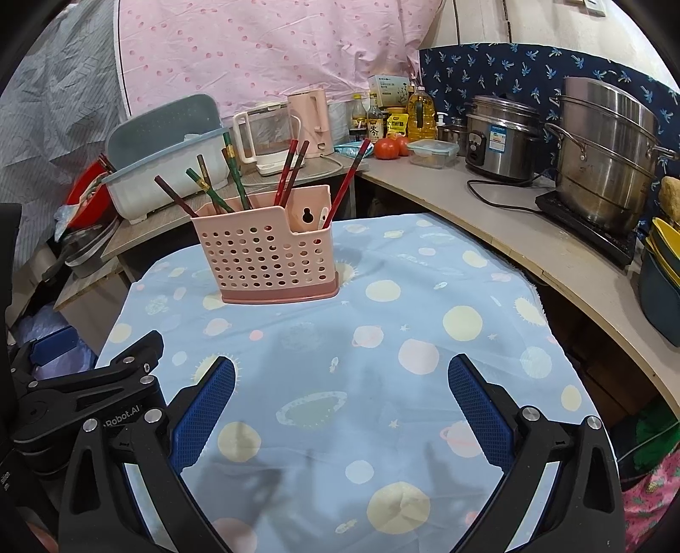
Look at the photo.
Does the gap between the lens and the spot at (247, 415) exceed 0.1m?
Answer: yes
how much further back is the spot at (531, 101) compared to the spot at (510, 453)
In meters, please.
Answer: 0.518
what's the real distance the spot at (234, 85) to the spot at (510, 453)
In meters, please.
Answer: 1.081
